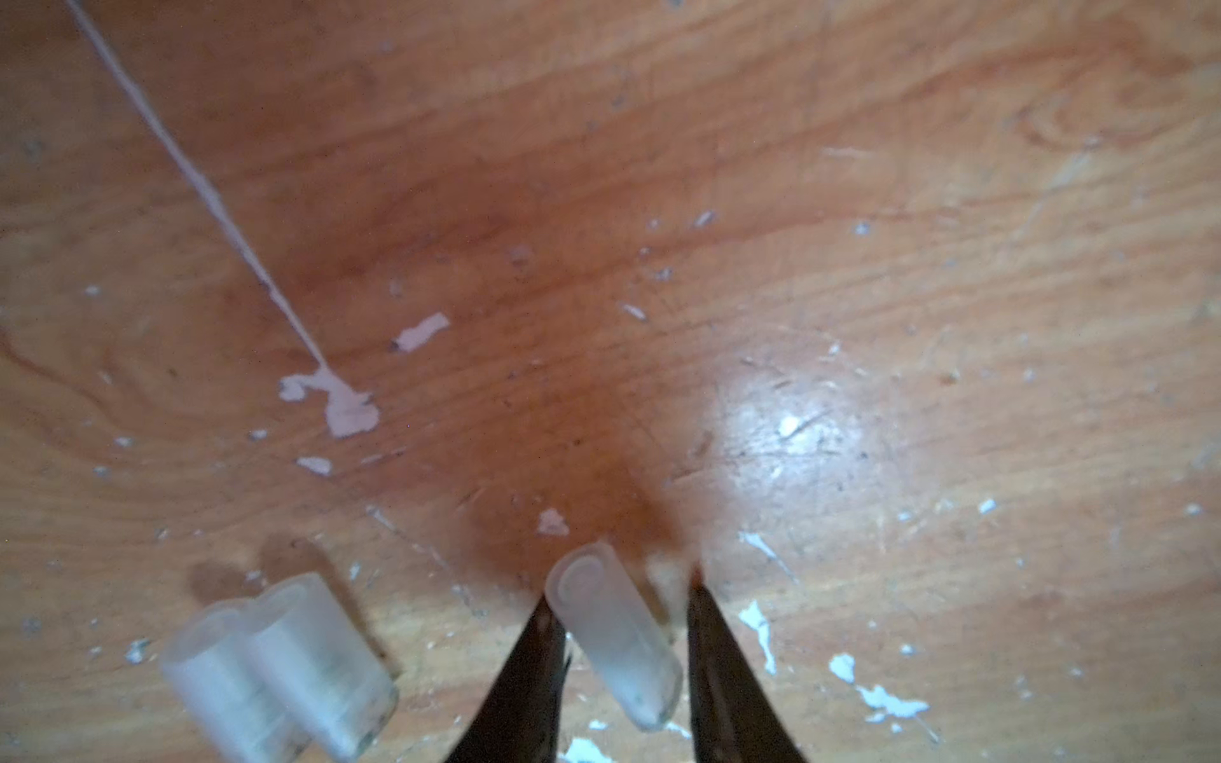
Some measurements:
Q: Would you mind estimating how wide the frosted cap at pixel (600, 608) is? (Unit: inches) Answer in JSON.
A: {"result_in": 0.6}
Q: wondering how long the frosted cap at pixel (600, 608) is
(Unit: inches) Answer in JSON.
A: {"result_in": 1.5}
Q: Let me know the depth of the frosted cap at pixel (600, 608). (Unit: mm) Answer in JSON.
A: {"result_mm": 83}
